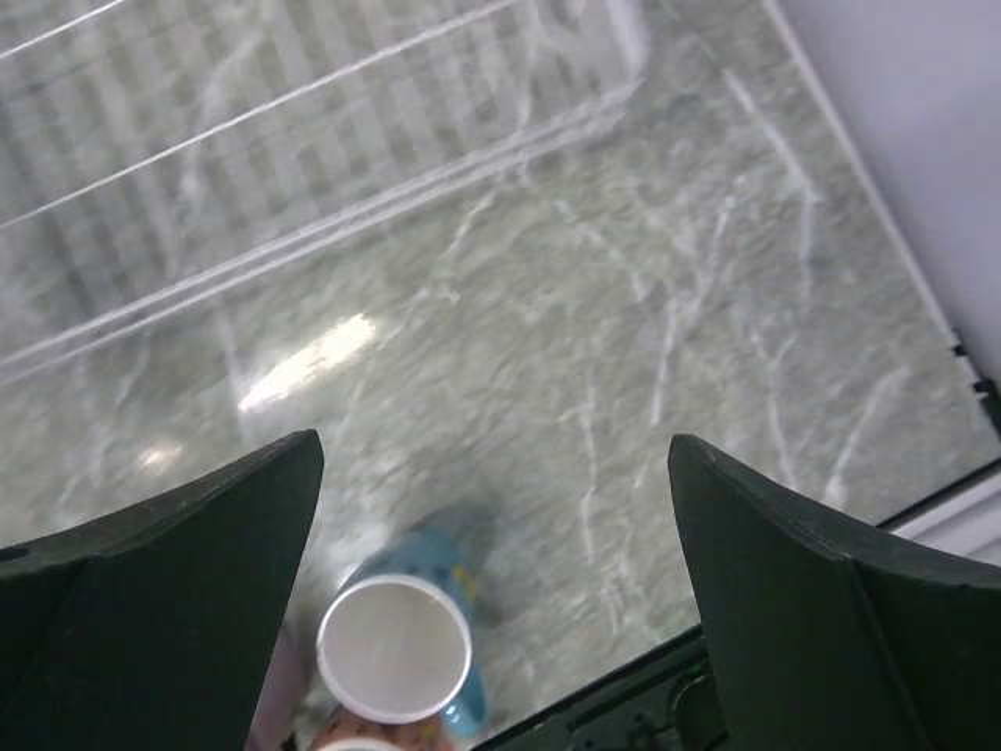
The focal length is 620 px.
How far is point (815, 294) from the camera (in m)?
0.397
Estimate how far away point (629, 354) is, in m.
0.404
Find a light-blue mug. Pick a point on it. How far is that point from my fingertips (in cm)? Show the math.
Where the fingertips would meet: pixel (490, 449), depth ≈ 14.9 cm
Light-blue mug: pixel (394, 642), depth ≈ 36.8 cm
Forward = object depth - fingertip depth = 36.8 - 14.9 = 21.9 cm
Right of the fingertips ≈ -6.5 cm
Down from the fingertips ≈ 14.4 cm
Distance = √(forward² + right² + down²) = √(21.9² + (-6.5)² + 14.4²) = 27.0 cm
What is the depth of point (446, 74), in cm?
38.6
